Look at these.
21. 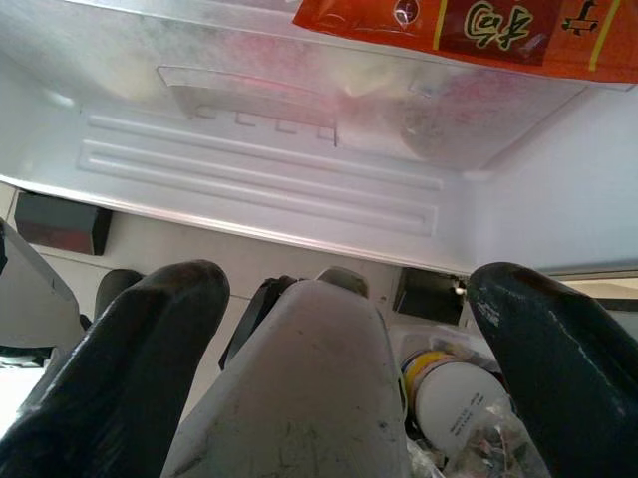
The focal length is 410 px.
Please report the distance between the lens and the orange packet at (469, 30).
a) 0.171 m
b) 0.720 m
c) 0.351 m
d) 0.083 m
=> a)
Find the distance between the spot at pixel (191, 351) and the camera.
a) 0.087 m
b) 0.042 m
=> a)
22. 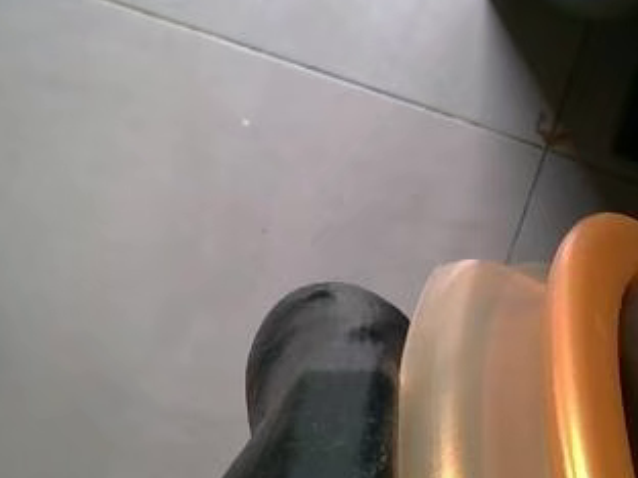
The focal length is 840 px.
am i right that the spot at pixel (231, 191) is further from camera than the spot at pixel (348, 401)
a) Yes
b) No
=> a)
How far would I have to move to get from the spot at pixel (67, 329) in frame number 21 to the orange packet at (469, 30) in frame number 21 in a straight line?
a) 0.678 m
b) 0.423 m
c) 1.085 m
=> b)
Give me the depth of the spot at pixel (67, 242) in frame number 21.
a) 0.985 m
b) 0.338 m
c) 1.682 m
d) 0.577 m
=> d)
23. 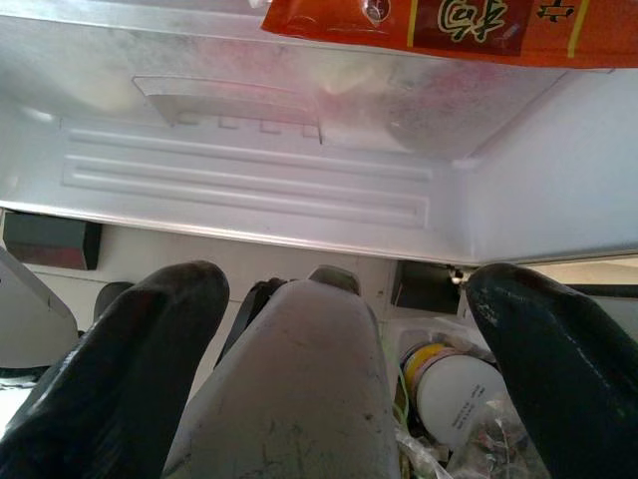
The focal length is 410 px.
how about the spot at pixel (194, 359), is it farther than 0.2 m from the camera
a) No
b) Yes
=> a)
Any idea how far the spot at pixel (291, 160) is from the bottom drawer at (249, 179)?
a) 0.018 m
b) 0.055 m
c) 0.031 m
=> b)
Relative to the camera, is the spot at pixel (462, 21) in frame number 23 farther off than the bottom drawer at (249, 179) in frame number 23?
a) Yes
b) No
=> b)
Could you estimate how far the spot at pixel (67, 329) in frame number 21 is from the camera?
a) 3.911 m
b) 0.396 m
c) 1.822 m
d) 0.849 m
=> b)
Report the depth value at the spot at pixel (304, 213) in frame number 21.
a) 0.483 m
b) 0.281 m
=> a)
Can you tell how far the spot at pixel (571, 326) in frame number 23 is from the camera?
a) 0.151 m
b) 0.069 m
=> b)
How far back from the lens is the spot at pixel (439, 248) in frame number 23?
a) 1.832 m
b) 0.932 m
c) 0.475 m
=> c)
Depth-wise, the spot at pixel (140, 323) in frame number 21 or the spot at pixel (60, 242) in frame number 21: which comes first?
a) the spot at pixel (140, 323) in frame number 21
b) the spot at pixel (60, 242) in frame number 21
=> a)
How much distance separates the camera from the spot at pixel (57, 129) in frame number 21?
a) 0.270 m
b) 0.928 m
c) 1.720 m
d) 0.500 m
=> d)
